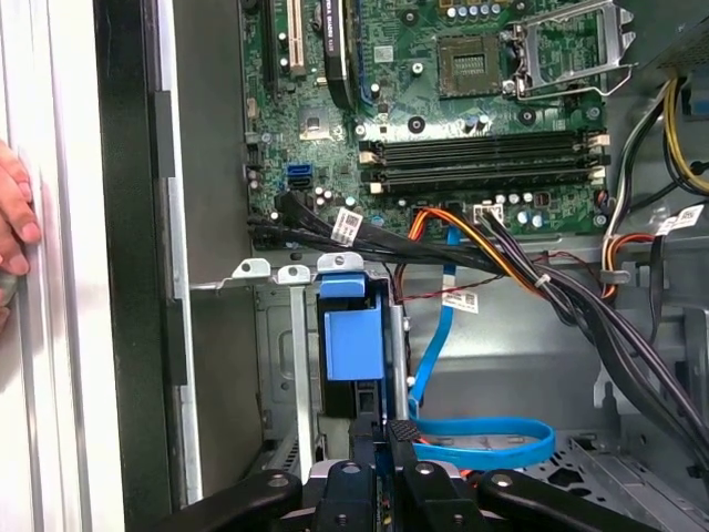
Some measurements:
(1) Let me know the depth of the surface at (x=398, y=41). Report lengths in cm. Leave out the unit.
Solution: 30.4
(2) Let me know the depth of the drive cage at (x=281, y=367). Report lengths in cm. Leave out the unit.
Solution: 32.5
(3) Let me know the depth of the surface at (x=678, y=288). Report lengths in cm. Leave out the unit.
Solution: 22.9
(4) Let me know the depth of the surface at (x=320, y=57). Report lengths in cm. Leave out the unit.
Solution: 30.7
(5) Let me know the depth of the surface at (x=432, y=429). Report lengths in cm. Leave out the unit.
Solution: 22.7
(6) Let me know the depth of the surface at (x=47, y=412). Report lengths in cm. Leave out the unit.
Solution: 34.6
